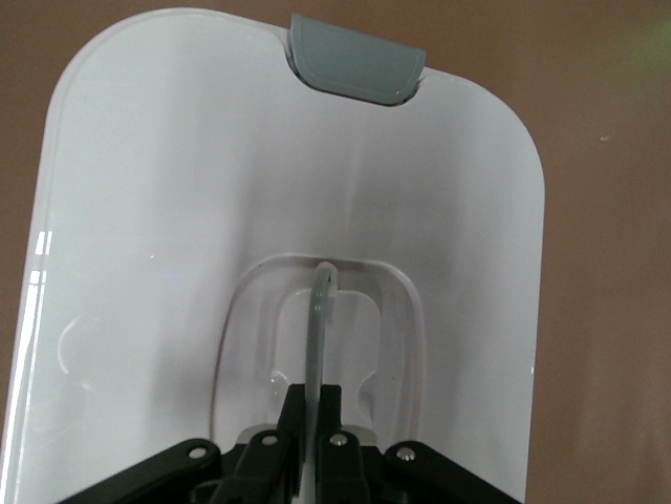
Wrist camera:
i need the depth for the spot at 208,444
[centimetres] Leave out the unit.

11.3

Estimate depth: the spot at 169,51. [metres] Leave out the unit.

0.163

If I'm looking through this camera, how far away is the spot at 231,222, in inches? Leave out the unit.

7.2

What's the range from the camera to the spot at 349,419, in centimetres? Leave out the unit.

19.4

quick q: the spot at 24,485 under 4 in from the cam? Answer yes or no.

No

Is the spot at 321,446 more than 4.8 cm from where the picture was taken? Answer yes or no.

Yes

